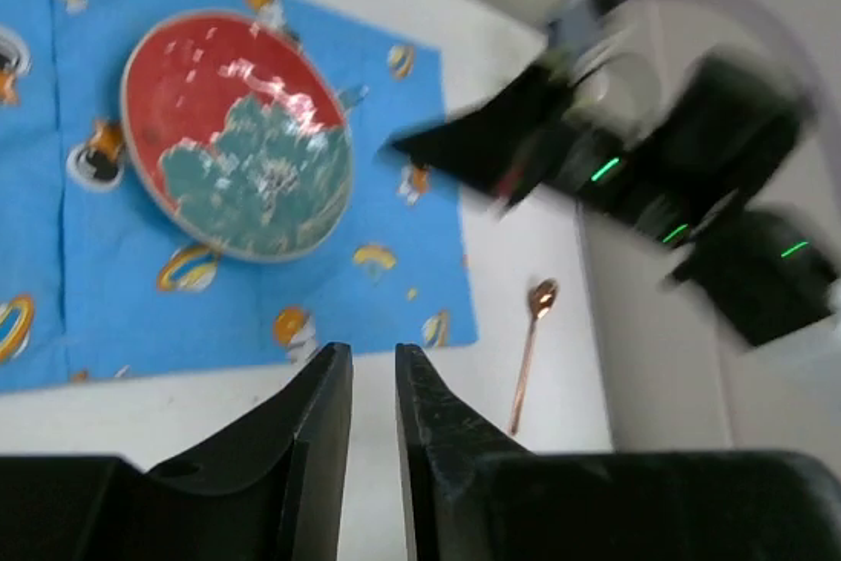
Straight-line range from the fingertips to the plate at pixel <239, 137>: 0.411 meters.
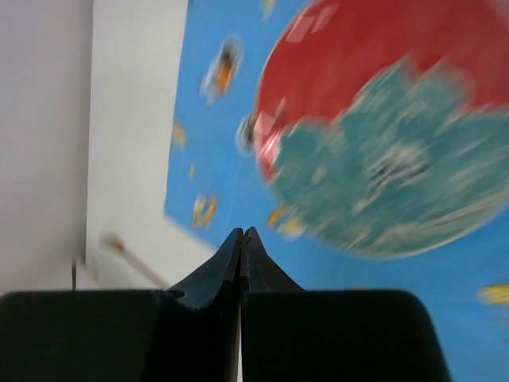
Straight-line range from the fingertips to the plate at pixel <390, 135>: 0.160 meters.
